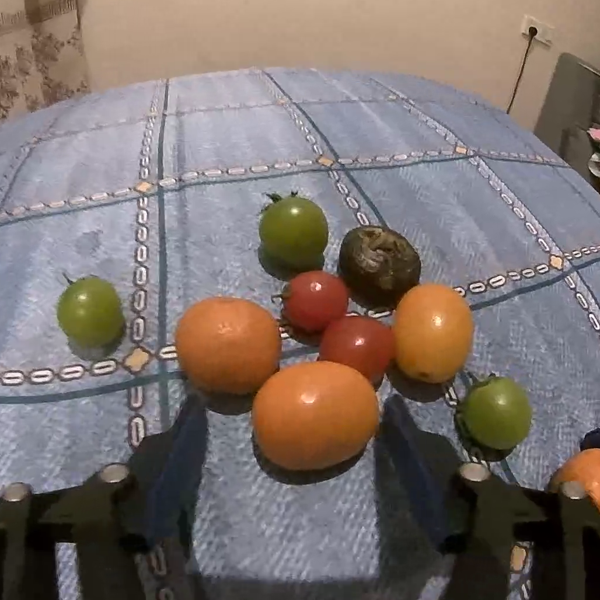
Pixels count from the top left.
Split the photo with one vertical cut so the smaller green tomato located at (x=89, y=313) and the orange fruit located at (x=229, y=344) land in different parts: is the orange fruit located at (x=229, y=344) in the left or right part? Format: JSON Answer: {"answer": "right"}
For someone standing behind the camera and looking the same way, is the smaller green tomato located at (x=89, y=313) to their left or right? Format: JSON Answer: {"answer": "left"}
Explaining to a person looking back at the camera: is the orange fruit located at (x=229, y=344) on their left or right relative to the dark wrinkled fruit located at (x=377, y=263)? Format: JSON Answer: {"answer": "right"}
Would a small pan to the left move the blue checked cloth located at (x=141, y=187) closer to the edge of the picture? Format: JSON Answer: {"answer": "no"}
